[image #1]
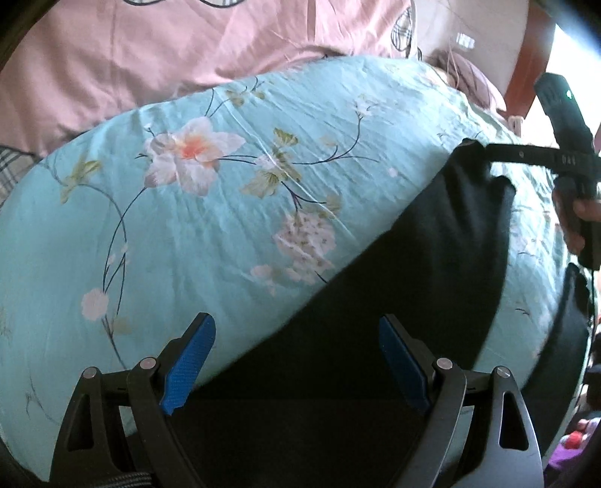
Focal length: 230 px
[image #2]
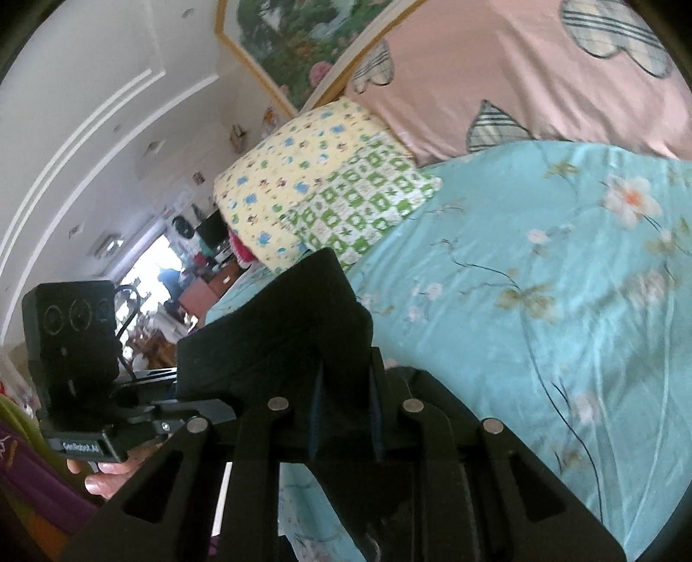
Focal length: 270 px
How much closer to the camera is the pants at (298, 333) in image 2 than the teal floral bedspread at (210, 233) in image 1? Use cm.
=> 6.2 cm.
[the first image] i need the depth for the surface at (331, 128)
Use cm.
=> 22.3 cm.
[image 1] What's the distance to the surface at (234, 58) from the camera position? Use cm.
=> 24.9 cm.
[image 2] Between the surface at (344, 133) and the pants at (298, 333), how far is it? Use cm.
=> 69.6 cm.
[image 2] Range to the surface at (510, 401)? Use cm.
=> 18.5 cm.
